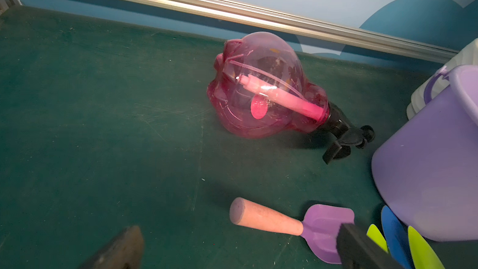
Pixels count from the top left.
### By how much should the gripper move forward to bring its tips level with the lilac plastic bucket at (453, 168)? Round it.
about 12 cm

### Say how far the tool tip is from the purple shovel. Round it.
about 23 cm

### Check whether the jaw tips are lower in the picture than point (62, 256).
no

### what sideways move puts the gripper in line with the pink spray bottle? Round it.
right: 3 cm

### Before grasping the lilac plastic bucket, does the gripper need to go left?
no

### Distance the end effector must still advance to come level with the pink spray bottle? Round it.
about 17 cm

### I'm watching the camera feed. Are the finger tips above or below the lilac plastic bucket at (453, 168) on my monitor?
below

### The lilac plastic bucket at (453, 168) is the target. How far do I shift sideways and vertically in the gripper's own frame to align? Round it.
right: 25 cm and down: 7 cm

